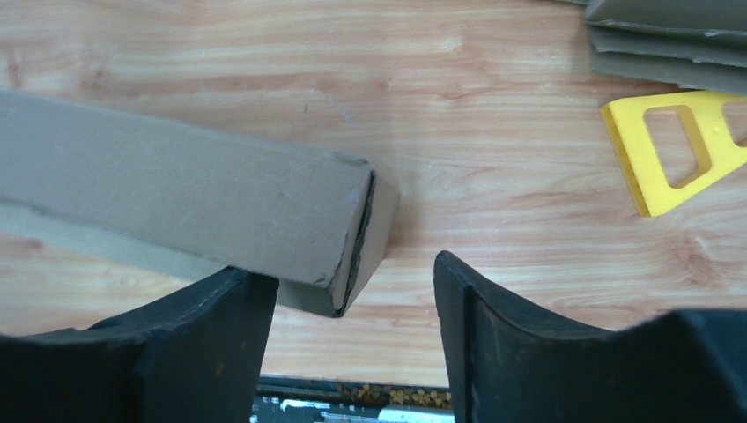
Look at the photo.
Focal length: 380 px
If this photo were printed on thin paper, held up to a light and viewed from the back, on which side would the yellow block at [720, 154] be: right or left?
Answer:
Left.
Suppose another picture is butted against this photo's right edge. Is the yellow block at [720, 154] nearer that shared border than the opposite edge?
Answer:
Yes.
